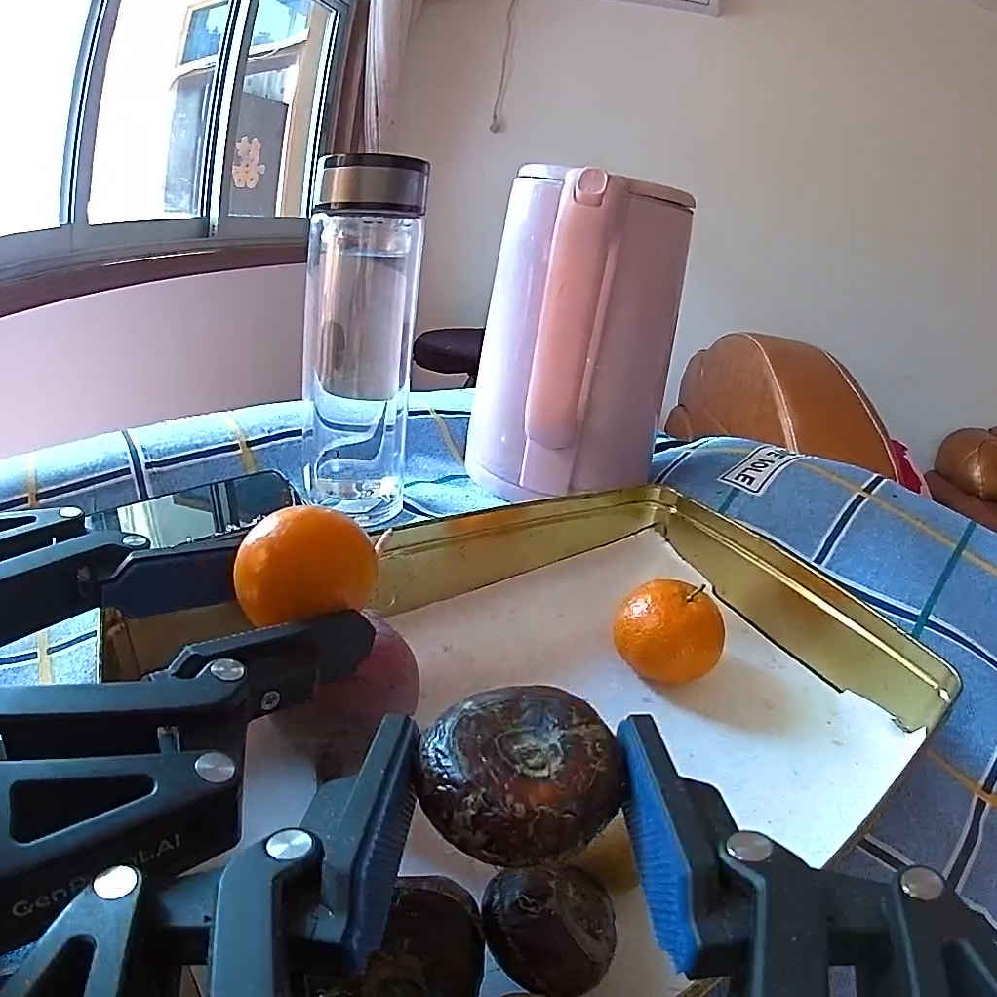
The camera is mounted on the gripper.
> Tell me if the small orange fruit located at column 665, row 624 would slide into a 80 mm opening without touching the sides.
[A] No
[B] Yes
B
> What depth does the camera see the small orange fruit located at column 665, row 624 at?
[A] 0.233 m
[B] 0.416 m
A
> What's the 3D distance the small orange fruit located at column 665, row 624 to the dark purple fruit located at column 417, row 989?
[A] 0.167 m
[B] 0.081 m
A
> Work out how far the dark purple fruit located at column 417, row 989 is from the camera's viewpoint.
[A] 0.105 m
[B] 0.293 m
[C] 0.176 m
A
